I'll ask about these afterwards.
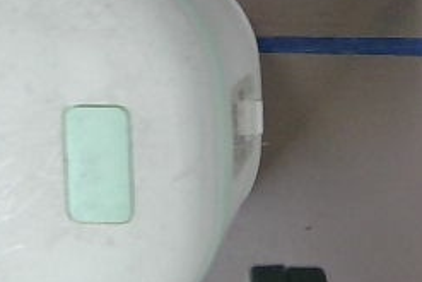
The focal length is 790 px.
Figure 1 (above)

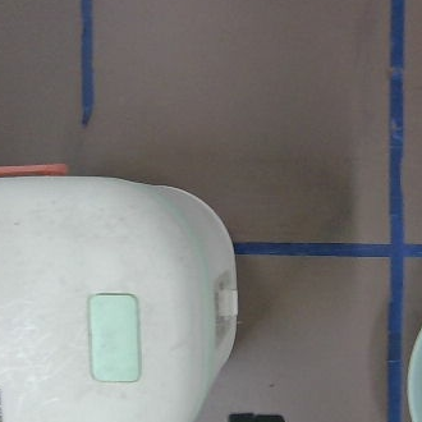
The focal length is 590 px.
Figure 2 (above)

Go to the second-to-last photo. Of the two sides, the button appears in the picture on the left.
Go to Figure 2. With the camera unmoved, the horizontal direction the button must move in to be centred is right.
